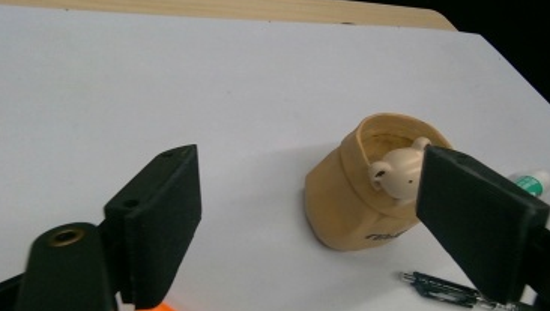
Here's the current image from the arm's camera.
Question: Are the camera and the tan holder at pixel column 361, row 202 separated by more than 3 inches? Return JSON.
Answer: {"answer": true}

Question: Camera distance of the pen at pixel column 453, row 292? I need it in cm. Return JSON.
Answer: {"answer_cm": 22.7}

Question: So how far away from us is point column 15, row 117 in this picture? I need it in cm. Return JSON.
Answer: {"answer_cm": 22.6}

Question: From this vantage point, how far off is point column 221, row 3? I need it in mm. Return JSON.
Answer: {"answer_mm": 411}

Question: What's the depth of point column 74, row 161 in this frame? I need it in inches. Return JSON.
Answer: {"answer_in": 8.6}

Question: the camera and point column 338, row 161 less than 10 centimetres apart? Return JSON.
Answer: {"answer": false}

